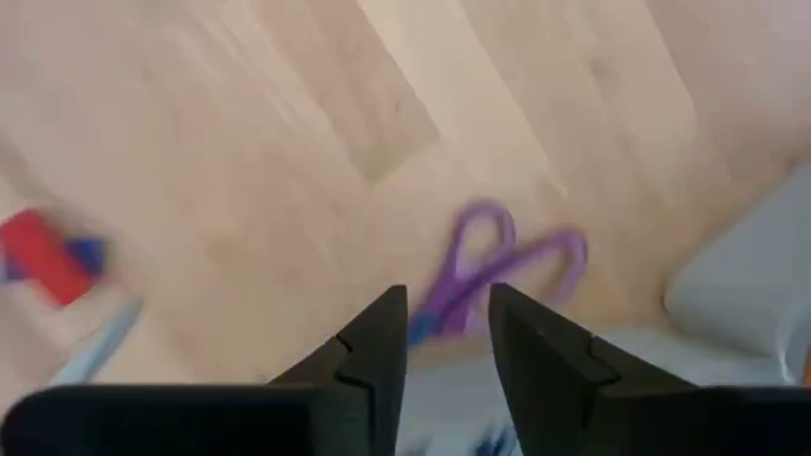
is the purple scissors @ <498, 259> left of the jaws
(Y/N)
N
How far is it, along the gripper's heading, from the fingertips to the purple scissors @ <498, 259>?
0.130m.
